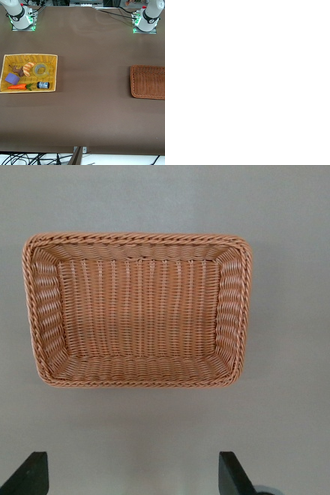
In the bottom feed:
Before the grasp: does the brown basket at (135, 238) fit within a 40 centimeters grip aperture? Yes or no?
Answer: yes
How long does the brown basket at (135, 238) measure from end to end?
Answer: ~34.1 centimeters
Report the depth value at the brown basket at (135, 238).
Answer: ~42.1 centimeters
